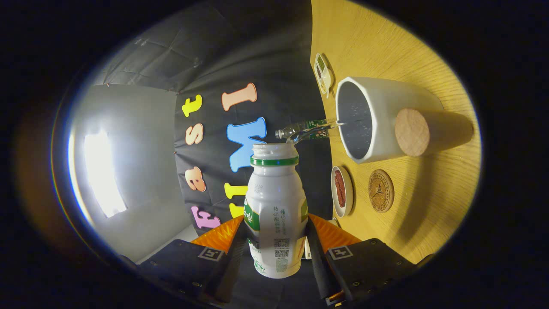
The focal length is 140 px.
the coaster located at (381, 190) camera depth:
7.5 inches
the spot at (338, 233) depth:
3.5 inches
estimated depth of the spot at (278, 165):
3.8 inches
nearest pick (the spot at (273, 233), the spot at (217, 126)):
the spot at (273, 233)
the spot at (360, 216) camera depth:
11.1 inches
the spot at (390, 132) distance from lens:
2.5 inches
